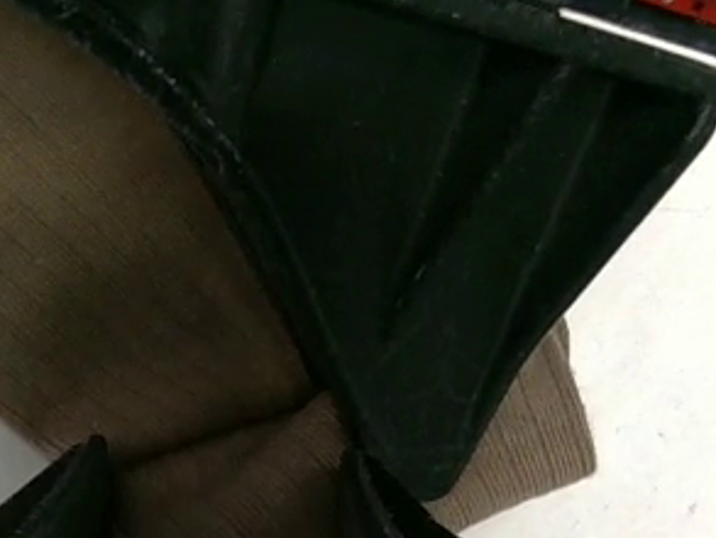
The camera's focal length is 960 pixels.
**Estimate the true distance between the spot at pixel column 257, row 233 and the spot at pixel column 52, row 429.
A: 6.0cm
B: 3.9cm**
A

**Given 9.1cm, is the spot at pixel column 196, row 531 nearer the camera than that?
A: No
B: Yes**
A

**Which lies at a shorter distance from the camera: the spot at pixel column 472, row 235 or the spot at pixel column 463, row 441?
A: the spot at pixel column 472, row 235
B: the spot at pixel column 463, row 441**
A

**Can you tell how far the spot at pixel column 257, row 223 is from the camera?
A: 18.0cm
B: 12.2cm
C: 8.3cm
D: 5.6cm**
B

